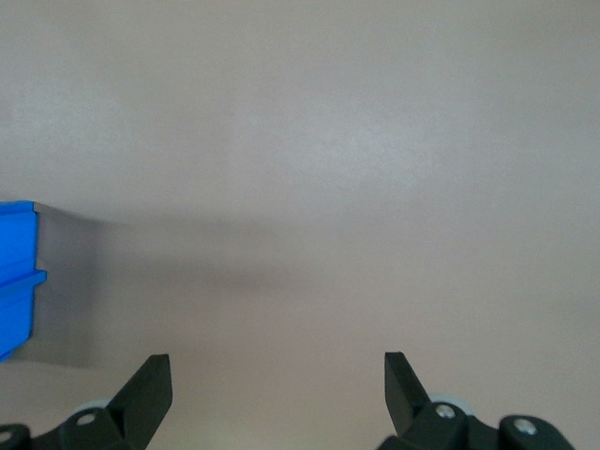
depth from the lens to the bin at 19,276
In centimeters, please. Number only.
56.4

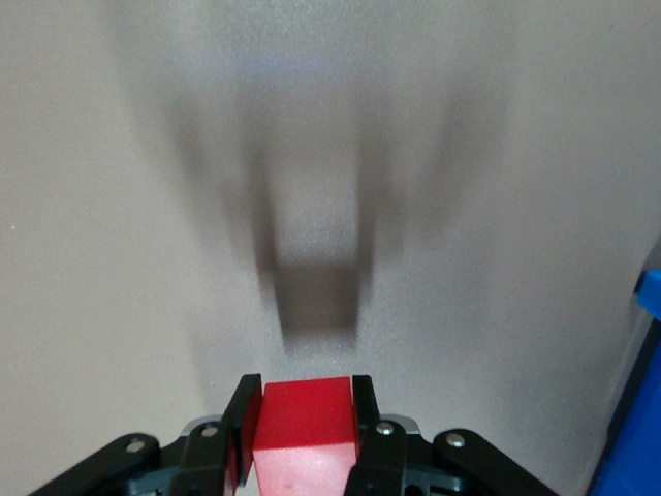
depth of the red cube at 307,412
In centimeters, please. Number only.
14.3

